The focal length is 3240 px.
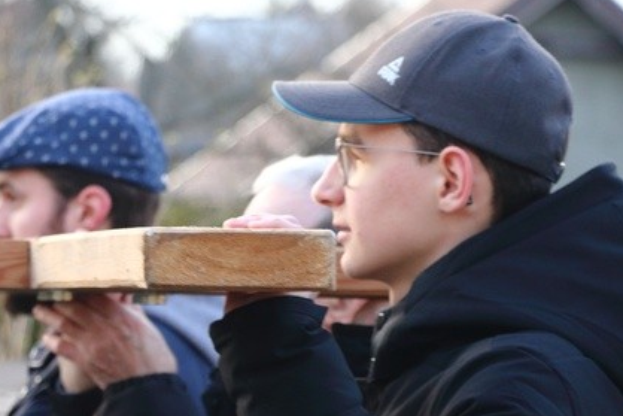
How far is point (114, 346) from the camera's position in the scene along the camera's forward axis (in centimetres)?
566

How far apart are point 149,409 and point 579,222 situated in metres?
1.20

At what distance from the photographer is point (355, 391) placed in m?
4.04

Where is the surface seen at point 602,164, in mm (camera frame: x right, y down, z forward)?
(431, -64, 4803)

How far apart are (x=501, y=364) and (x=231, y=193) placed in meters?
26.7

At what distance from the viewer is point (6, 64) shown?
19353 millimetres

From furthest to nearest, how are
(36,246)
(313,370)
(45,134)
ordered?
(45,134), (36,246), (313,370)

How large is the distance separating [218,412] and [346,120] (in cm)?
162

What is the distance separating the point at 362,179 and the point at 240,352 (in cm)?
53

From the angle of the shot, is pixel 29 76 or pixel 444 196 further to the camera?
pixel 29 76

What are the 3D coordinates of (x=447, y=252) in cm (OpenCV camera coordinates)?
(19, 6, 452)

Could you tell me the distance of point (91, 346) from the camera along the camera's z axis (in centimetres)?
566

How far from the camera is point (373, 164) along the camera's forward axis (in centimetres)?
454

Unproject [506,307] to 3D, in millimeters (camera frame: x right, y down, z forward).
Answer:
(261, 134, 4347)

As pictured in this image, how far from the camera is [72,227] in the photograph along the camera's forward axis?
712 cm

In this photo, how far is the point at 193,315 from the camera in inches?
275

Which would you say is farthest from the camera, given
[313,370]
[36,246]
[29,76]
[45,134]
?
[29,76]

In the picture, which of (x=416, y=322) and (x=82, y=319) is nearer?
(x=416, y=322)

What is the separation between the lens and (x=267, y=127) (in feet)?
120

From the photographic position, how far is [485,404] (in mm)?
4040

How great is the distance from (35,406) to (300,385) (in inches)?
115

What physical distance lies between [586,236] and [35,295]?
1.60 meters
